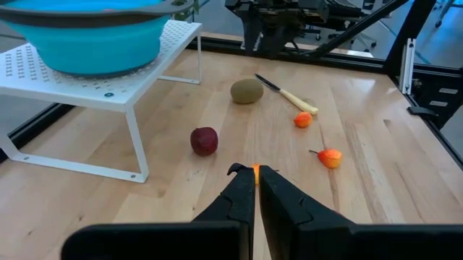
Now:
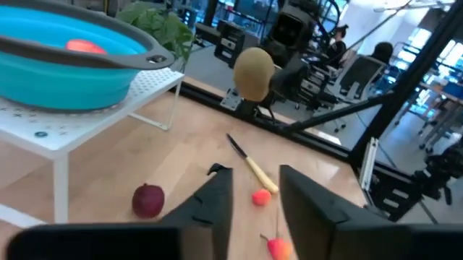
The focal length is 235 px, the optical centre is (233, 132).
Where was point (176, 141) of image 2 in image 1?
[211, 90]
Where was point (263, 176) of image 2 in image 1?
[300, 102]
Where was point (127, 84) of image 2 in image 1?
[159, 38]
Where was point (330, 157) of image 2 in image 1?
[364, 72]
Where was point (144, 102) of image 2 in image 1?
[175, 55]
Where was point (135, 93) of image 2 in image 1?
[165, 49]
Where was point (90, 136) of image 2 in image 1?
[144, 90]
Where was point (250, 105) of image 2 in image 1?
[270, 40]
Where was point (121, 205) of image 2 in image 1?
[183, 149]
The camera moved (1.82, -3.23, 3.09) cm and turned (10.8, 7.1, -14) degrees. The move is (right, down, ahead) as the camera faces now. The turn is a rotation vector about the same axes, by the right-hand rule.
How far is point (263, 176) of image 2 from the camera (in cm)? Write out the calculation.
Match in image 1: (300, 102)
Lens distortion: small
Without the rotation = (300, 102) rotated by (-10.8, -7.1, 14) degrees = (269, 159)
Shift in y = 159 - 176 = -17 px
Pixels from centre = 159 - 132 = 27 px
Depth = (focal length · move down - pixels from centre · move ahead) / shift = (235 · (-3.23) - 27 · 3.09) / (-17) = (-759.05 - 83.43) / (-17) = -842.48 / (-17) = 49.6 cm
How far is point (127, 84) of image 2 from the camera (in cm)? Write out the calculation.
Match in image 1: (159, 38)
Lens distortion: small
Without the rotation = (159, 38) rotated by (-10.8, -7.1, 14) degrees = (151, 65)
Shift in x = 151 - 127 = 24 px
Pixels from centre = 151 - 233 = -82 px
Depth = (focal length · move right - pixels from centre · move ahead) / shift = (235 · 1.82 - (-82) · 3.09) / 24 = (427.7 - (-253.38)) / 24 = 681.08 / 24 = 28.4 cm
